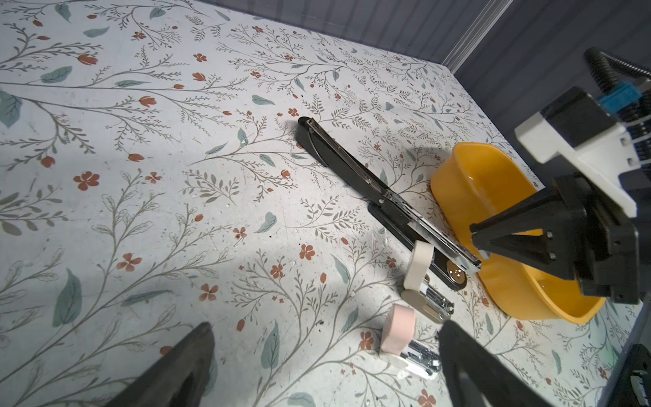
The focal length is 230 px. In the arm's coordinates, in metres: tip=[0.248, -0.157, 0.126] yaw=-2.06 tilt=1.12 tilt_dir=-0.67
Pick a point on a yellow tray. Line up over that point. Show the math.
Yellow tray: at (534, 298)
Spot straight below the gripper: (272, 356)
Gap right in the picture ≈ 0.292 m
Gap up in the picture ≈ 0.054 m
Picture right, in the arm's axes = (cos(yaw), sin(yaw)) = (cos(-2.06), sin(-2.06)) = (-0.470, -0.883)
Picture up, in the arm's axes = (-sin(yaw), cos(yaw)) = (0.883, -0.470)
Move = gap right × picture right + gap up × picture up = 0.292 × (-0.470, -0.883) + 0.054 × (0.883, -0.470) = (-0.090, -0.283) m
Target = tip + move = (0.248, -0.157) + (-0.090, -0.283) = (0.158, -0.440) m
Distance to move = √((-0.090)² + (-0.283)²) = 0.297 m
Already lined up (within 0.02 m)? 0.297 ≥ 0.02, so no
